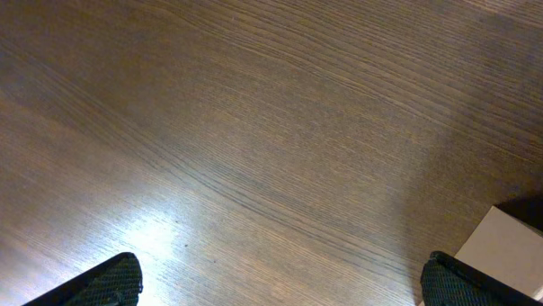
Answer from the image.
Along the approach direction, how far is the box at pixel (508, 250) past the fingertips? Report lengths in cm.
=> 10
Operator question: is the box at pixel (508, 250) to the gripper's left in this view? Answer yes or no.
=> No
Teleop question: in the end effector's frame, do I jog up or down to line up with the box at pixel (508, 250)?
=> down
